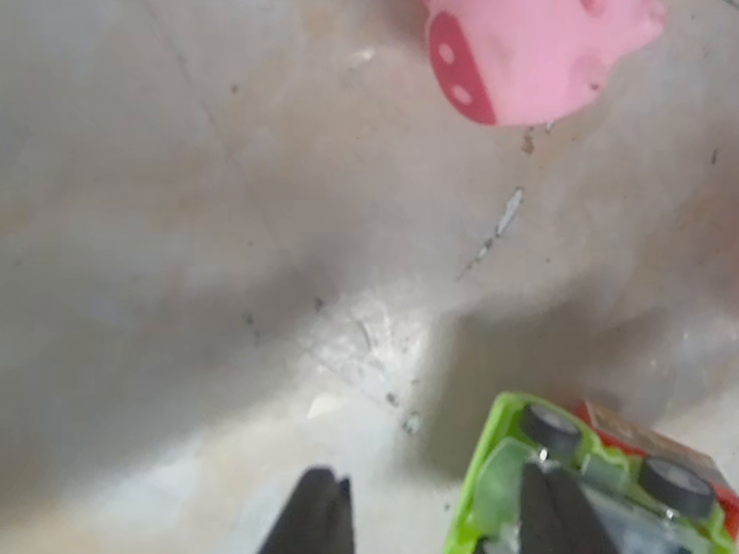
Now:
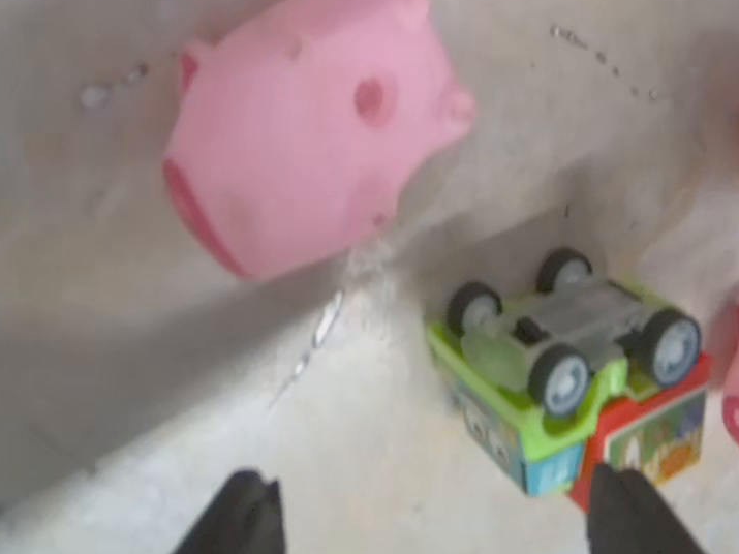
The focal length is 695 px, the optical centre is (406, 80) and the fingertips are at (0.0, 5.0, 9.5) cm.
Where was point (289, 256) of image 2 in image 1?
[531, 103]
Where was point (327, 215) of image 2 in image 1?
[557, 75]
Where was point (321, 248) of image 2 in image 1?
[551, 106]
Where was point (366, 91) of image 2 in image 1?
out of view
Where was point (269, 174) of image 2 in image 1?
[520, 30]
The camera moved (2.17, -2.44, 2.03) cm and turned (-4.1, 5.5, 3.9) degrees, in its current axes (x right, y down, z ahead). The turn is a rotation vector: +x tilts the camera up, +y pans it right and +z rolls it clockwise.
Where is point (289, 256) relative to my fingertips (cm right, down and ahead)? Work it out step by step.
In image 1: (531, 103)
Lens distortion: small
Without the rotation = (531, 103) rotated by (4.1, -5.5, -3.9) degrees = (463, 47)
Parallax in y = 47 − 256 = -209 px
Pixels from centre = 47 − 80 = -33 px
Depth = (focal length × move down − pixels from centre × move ahead) ÷ parallax = (695 × (-2.44) − (-33) × 2.03) ÷ (-209) = (-1695.8 − (-66.99)) ÷ (-209) = -1628.81 ÷ (-209) = 7.8 cm
Right of the camera = (x − centre x) × depth ÷ focal length = (289 − 406) × 7.8 ÷ 695 = -1.3 cm
Down from the camera = (y − centre y) × depth ÷ focal length = (256 − 80) × 7.8 ÷ 695 = 2.0 cm
From the fingertips = (right, down, depth) − fingertips = (-1.3, 2.0, 7.8) − (0.0, 5.0, 9.5) = (-1.3, -3.0, -1.7) cm
If I closed now, would that point be between the fingertips? no
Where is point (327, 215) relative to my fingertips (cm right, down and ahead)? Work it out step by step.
In image 1: (557, 75)
Lens distortion: small
Without the rotation = (557, 75) rotated by (4.1, -5.5, -3.9) degrees = (486, 18)
Parallax in y = 18 − 215 = -197 px
Pixels from centre = 18 − 80 = -62 px
Depth = (focal length × move down − pixels from centre × move ahead) ÷ parallax = (695 × (-2.44) − (-62) × 2.03) ÷ (-197) = (-1695.8 − (-125.86)) ÷ (-197) = -1569.94 ÷ (-197) = 8.0 cm
Right of the camera = (x − centre x) × depth ÷ focal length = (327 − 406) × 8.0 ÷ 695 = -0.9 cm
Down from the camera = (y − centre y) × depth ÷ focal length = (215 − 80) × 8.0 ÷ 695 = 1.6 cm
From the fingertips = (right, down, depth) − fingertips = (-0.9, 1.6, 8.0) − (0.0, 5.0, 9.5) = (-0.9, -3.4, -1.5) cm
If I closed now, would that point be between the fingertips? no
